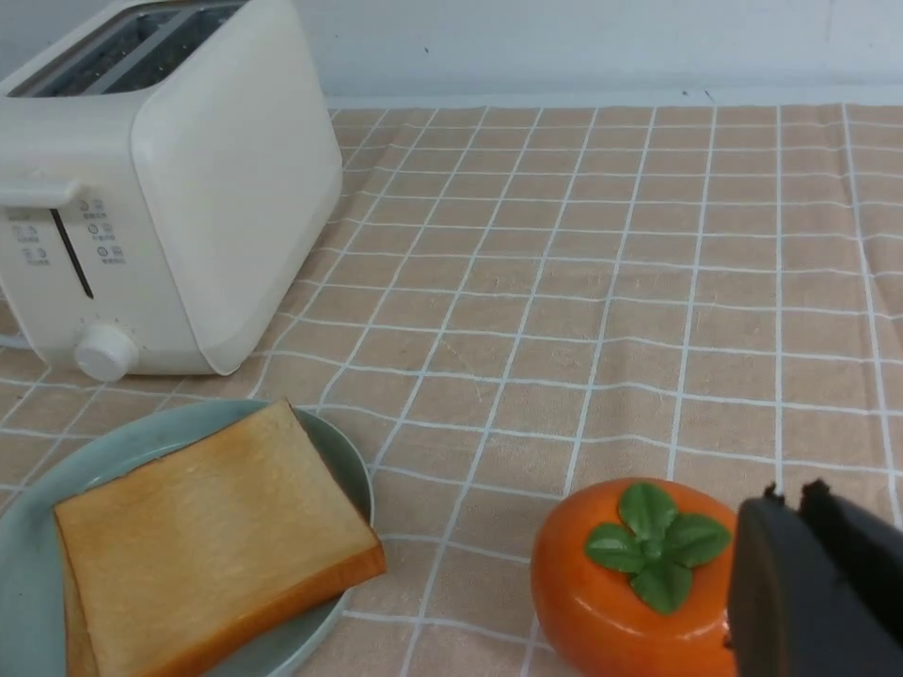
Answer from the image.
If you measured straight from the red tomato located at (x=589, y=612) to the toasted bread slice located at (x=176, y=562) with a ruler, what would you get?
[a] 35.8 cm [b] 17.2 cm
[b] 17.2 cm

